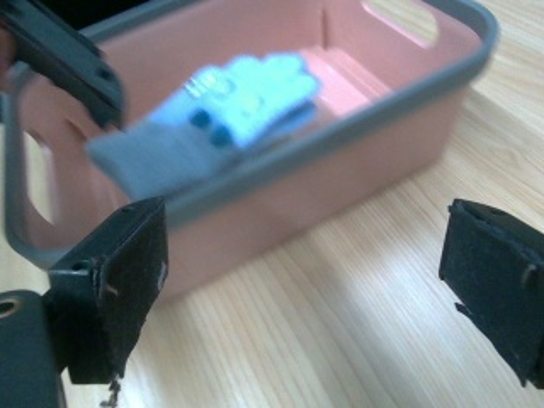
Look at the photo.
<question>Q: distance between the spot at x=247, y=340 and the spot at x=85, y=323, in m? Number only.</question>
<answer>0.156</answer>
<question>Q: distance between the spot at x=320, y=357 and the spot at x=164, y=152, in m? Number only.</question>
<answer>0.139</answer>
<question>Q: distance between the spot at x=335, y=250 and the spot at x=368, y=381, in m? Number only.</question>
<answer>0.075</answer>
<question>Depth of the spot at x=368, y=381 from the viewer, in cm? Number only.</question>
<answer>18.5</answer>
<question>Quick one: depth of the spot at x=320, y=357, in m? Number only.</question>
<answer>0.196</answer>
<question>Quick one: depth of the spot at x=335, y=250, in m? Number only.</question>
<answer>0.230</answer>
